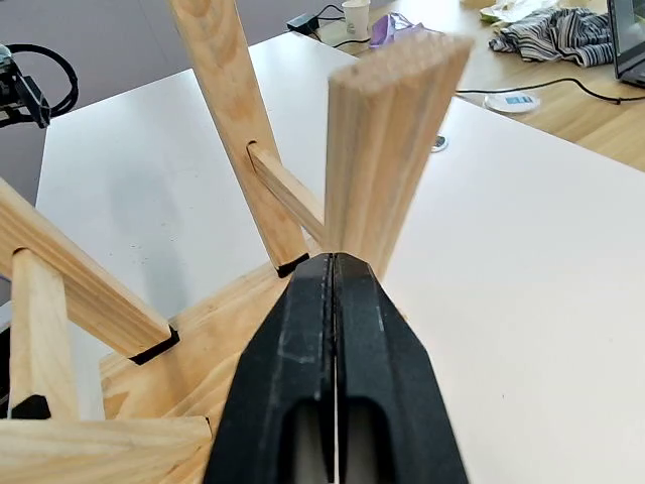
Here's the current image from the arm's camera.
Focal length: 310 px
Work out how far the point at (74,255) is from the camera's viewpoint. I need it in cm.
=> 18.6
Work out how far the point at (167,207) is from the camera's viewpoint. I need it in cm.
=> 45.6
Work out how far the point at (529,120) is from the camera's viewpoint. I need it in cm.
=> 48.4
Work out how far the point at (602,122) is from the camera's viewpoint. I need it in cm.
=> 45.5
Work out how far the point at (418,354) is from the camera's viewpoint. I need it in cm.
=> 6.3
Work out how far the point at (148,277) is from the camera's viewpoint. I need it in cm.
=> 37.0
